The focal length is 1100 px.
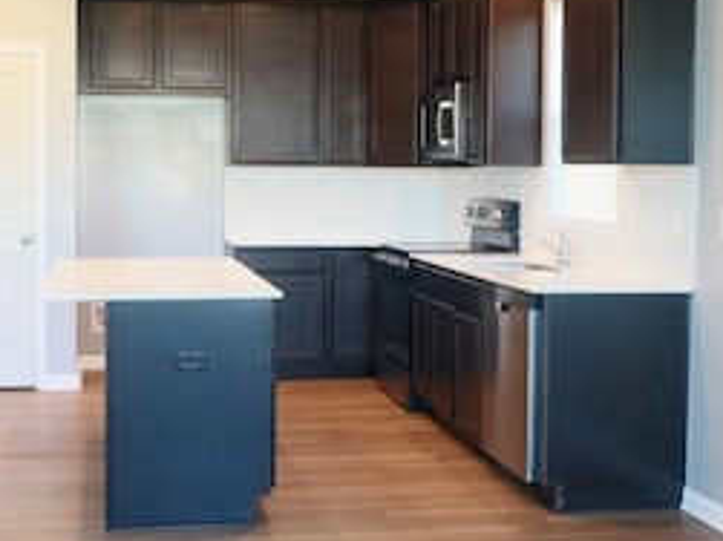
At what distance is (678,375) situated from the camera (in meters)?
4.31

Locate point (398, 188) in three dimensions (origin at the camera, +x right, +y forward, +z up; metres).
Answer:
(0.24, 7.38, 0.55)

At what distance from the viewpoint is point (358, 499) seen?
4386 millimetres

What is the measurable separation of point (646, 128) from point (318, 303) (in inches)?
120

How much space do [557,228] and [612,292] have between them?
1413 millimetres

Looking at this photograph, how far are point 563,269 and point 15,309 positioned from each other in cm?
325

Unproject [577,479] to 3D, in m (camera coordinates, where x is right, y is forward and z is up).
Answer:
(0.81, 4.25, -0.79)

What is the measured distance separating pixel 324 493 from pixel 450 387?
1075mm

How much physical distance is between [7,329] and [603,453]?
3695mm

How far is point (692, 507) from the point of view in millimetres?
4312

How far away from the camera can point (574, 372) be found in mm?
4207

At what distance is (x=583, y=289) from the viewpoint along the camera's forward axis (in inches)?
165

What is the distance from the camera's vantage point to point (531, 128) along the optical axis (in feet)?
18.5

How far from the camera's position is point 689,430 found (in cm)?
433

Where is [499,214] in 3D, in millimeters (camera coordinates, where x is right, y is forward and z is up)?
(759, 6183, 314)

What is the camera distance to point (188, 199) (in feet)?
23.6

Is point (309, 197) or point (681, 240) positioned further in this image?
point (309, 197)

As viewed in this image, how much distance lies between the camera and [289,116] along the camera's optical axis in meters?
7.01

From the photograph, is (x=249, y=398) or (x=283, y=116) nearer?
(x=249, y=398)

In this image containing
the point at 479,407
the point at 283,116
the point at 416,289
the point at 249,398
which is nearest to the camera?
the point at 249,398

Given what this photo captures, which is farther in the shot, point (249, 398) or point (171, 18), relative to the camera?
point (171, 18)

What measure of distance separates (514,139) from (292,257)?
5.68 ft

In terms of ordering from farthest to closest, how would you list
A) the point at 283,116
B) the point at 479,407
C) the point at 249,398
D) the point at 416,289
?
the point at 283,116
the point at 416,289
the point at 479,407
the point at 249,398
